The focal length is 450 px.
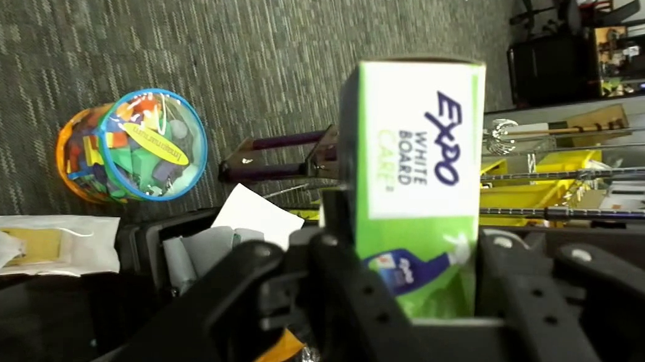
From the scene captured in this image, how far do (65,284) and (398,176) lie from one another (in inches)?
52.38

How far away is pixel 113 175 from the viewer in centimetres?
113.6

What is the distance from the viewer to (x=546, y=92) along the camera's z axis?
4815mm

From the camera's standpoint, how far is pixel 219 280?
105 mm

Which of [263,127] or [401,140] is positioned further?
[263,127]

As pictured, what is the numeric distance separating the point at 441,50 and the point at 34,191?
308.4 cm

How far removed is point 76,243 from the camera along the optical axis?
101.5cm

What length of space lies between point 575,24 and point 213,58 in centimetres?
410.9

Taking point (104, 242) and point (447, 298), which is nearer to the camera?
point (447, 298)

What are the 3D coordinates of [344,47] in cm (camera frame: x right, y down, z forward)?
(12.3, -75.5, 255.1)

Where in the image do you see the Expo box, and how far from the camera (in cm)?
(424, 138), 12.9 cm

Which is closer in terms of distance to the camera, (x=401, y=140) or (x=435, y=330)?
(x=435, y=330)

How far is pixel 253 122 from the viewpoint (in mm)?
1962

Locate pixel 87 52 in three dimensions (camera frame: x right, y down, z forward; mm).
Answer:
(-729, -401, 1381)

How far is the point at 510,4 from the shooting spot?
4947mm

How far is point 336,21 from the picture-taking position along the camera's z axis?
8.224 feet

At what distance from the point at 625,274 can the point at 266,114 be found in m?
1.970

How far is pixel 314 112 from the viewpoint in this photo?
2314 millimetres
